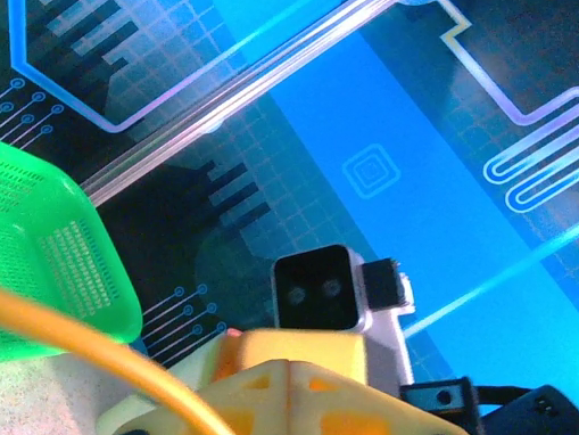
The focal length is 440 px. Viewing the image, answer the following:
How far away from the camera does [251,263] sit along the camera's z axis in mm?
744

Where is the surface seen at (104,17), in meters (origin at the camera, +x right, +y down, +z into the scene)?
(-0.239, -0.257, 0.566)

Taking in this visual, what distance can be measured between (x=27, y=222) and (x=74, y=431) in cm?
28.6

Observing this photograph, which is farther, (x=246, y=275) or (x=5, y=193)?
(x=246, y=275)

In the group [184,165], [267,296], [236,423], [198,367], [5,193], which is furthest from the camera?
[184,165]

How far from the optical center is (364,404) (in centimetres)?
7.1

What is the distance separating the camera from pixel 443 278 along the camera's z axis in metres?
0.666

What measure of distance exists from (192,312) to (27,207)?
0.303 metres

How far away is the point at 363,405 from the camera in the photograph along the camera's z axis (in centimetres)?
7.1

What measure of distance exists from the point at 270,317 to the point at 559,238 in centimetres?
44.6

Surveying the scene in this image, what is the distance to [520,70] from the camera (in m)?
0.702

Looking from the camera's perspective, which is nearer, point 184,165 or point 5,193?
point 5,193

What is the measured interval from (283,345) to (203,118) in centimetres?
72.5

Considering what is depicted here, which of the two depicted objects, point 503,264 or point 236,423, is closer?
point 236,423

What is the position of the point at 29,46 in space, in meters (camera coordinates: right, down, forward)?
(-0.325, -0.213, 0.544)

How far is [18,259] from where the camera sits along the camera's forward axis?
0.563 metres

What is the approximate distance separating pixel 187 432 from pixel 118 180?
81.6 centimetres

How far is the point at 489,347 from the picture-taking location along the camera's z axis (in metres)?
0.630

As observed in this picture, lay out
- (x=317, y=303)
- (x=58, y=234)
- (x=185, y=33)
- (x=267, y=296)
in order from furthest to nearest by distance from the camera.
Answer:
(x=267, y=296) → (x=185, y=33) → (x=58, y=234) → (x=317, y=303)

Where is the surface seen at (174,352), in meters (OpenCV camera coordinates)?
(-0.194, 0.228, 0.740)

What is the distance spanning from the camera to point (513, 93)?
2.289 feet

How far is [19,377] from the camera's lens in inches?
18.39

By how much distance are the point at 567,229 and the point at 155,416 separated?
27.89 inches
